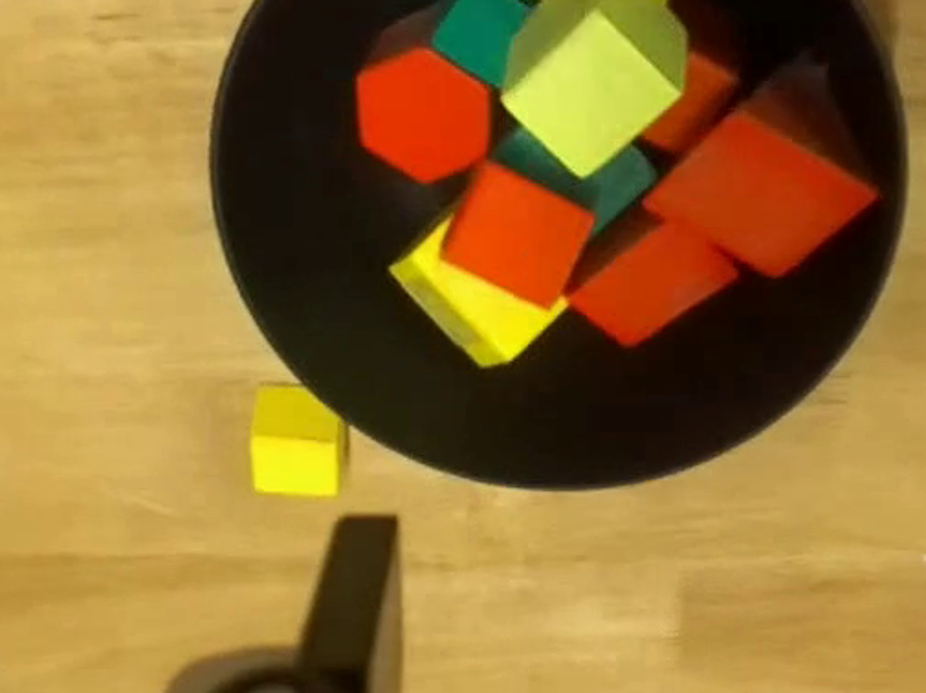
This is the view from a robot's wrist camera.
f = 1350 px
Which is horizontally closer to the left edge of the image, the red cube at [424, 120] or the pale yellow cube at [591, 99]?
Answer:
the red cube
Turned a quarter turn counterclockwise, would the red cube at [424, 120] sit above the pale yellow cube at [591, 99] in the picture?
Answer:
no
